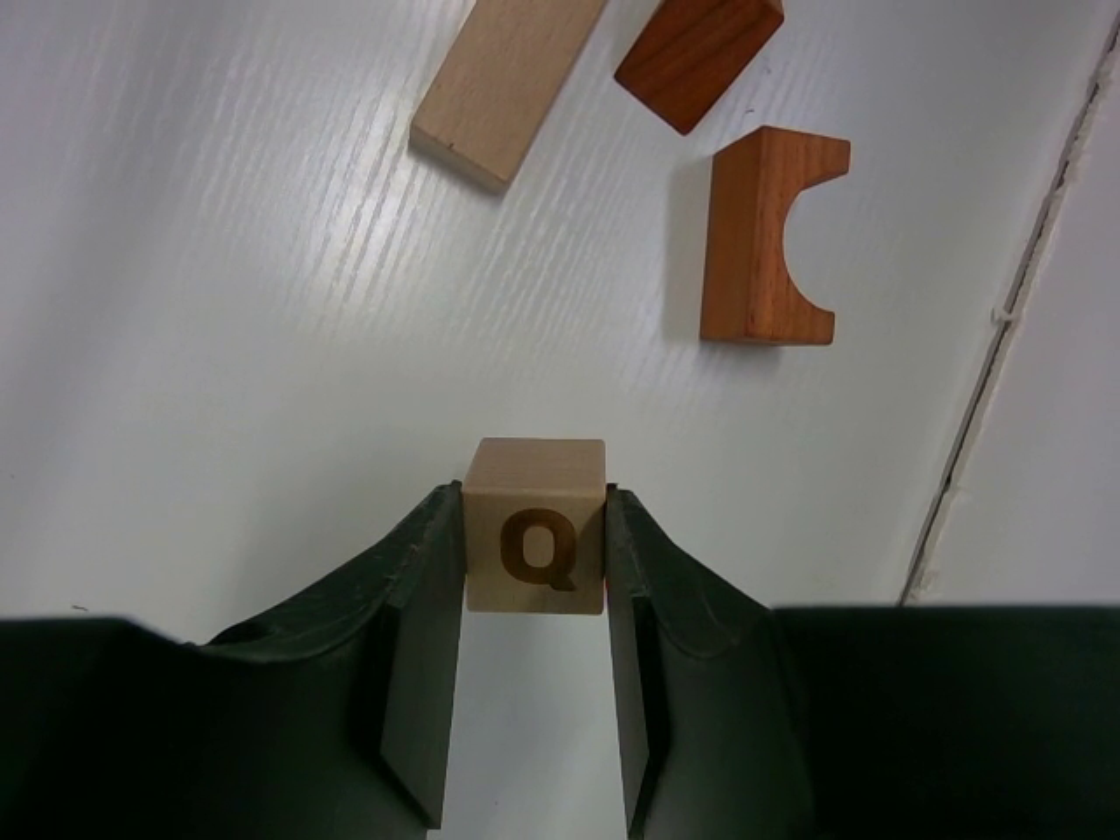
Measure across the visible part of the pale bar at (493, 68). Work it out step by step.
Actual span ≈ 3.0 cm
Edges: (452, 46), (553, 100)
Span in the image = sqrt((553 - 452)^2 + (100 - 46)^2) = 115 px
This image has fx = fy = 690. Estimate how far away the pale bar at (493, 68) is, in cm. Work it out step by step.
Distance = focal length * actual span / span in the image = 690 * 3.0 / 115 = 18.0 cm
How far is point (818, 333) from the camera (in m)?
0.20
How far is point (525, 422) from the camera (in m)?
0.21
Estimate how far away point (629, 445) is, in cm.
21.7
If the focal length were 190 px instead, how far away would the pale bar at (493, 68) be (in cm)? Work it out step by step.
Distance = focal length * actual span / span in the image = 190 * 3.0 / 115 = 5.0 cm
